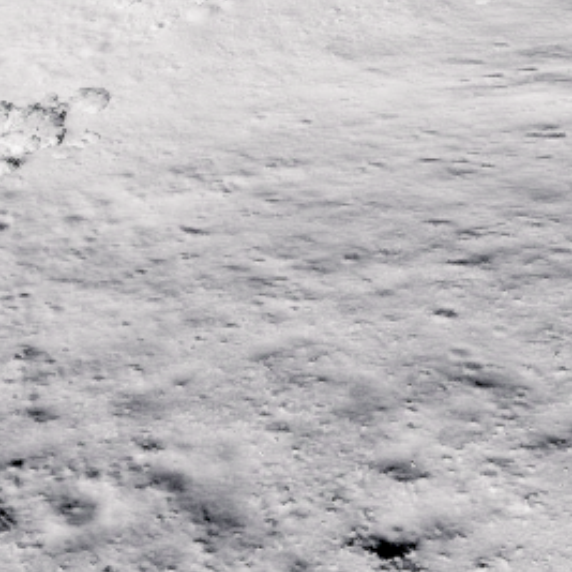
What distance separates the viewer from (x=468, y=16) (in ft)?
77.8

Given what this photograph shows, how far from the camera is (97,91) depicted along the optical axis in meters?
23.3

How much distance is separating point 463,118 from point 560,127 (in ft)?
8.12

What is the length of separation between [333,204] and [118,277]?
495 cm

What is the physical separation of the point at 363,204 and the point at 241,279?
3.44 m

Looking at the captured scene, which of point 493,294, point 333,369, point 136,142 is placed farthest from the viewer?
point 136,142

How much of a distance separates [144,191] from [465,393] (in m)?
11.2

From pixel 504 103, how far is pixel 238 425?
12.3 meters

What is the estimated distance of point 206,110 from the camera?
21.5m

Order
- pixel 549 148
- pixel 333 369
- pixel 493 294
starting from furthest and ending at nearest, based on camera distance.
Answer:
pixel 549 148 → pixel 493 294 → pixel 333 369

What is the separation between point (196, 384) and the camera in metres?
10.9

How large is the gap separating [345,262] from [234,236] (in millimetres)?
2968

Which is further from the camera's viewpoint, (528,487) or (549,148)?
(549,148)

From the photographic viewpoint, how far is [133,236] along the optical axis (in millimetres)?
15950

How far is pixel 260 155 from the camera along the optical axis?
1857 centimetres

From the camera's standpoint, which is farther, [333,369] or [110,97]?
[110,97]

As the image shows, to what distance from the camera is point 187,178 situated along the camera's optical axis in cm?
1821

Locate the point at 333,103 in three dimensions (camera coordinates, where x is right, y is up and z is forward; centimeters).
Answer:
(138, 554, 2027)

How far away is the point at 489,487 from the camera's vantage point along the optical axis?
8.24 metres

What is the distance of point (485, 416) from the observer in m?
9.16

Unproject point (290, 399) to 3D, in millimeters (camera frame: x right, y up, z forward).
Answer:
(35, -1603, 10166)

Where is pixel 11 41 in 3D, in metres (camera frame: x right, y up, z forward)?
(-11.76, 10.50, 28.00)
